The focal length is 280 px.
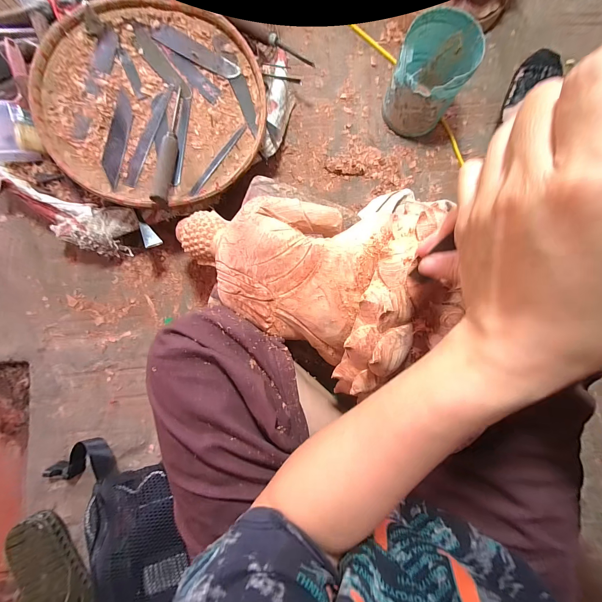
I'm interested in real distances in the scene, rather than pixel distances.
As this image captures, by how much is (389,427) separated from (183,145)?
0.431m

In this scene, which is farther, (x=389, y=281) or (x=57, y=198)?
(x=57, y=198)

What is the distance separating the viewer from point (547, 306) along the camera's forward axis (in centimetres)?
10.8

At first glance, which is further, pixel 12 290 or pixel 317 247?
pixel 12 290

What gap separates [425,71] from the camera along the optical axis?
0.485m

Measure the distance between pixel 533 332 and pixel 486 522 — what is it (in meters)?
0.238

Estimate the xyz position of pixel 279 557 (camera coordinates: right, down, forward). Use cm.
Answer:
(-1.3, 15.2, 16.6)

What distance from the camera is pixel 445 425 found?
0.142m

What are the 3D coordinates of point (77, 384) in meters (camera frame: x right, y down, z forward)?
(-0.354, 0.133, 0.444)

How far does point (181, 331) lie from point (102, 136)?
317 mm

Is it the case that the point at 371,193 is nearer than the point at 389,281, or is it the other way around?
the point at 389,281

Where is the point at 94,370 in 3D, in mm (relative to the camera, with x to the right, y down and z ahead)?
(-329, 110, 446)

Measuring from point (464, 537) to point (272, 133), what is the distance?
0.528 meters

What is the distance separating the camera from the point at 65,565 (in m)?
0.397

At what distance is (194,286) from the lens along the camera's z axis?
46.3cm

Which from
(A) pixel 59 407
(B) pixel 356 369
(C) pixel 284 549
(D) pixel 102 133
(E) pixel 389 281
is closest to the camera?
(C) pixel 284 549

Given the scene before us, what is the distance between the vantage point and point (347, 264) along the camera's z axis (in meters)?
0.266

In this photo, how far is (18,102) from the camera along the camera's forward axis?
39.5 centimetres

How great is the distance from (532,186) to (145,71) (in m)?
0.507

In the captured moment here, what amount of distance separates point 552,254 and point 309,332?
0.722ft

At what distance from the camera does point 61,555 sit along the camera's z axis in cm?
39.9

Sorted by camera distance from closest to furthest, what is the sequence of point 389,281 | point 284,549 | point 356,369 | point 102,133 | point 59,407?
point 284,549 → point 389,281 → point 356,369 → point 102,133 → point 59,407

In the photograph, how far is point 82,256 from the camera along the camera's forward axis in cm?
47.4
